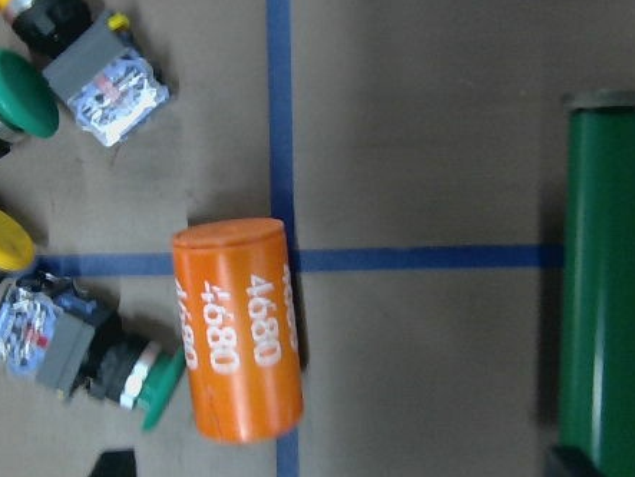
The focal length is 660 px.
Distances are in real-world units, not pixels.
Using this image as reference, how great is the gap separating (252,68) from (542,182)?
133mm

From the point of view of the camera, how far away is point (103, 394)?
0.884 feet

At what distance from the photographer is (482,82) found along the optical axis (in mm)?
280

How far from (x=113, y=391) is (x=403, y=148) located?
0.157 m

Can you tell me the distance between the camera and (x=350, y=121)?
0.281 meters

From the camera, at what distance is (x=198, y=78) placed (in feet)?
0.904

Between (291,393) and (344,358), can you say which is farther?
(344,358)

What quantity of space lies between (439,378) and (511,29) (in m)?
0.155

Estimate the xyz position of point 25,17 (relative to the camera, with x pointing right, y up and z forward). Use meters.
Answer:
(-0.108, 0.081, 0.238)

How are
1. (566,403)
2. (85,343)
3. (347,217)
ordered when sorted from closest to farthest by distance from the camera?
(566,403) < (85,343) < (347,217)

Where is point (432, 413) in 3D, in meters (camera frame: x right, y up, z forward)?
(0.052, -0.079, 0.306)

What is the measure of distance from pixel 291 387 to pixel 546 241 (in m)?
0.127

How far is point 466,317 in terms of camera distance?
298 mm

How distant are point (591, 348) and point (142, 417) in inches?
7.62

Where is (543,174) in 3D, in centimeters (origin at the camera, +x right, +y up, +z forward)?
(9.7, 2.8, 28.7)

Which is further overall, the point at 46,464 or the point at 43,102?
the point at 46,464

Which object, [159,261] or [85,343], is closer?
[85,343]

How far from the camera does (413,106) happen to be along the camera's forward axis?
0.921 ft

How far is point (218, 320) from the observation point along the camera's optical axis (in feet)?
0.822

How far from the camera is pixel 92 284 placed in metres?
0.292

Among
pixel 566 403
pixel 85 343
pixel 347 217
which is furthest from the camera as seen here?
pixel 347 217

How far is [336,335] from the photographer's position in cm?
29.9

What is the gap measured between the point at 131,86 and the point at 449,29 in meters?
0.132
